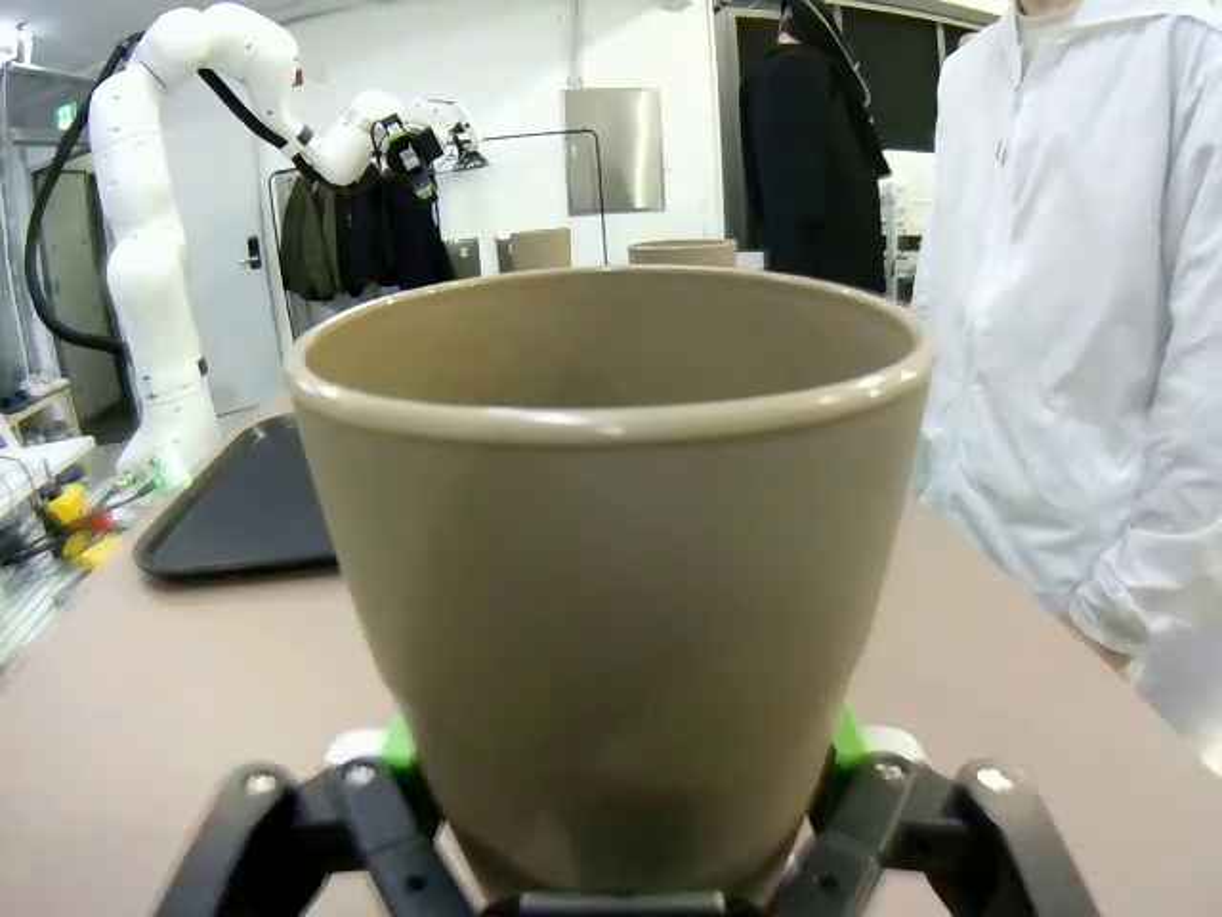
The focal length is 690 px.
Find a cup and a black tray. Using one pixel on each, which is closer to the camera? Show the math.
Cup: pixel (613, 488), depth: about 5.6 cm
Black tray: pixel (249, 520), depth: about 46.8 cm
Depths: 5.6 < 46.8
Closer: cup
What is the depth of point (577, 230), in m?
3.990
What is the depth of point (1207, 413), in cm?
38.9
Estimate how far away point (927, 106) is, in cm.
413.8
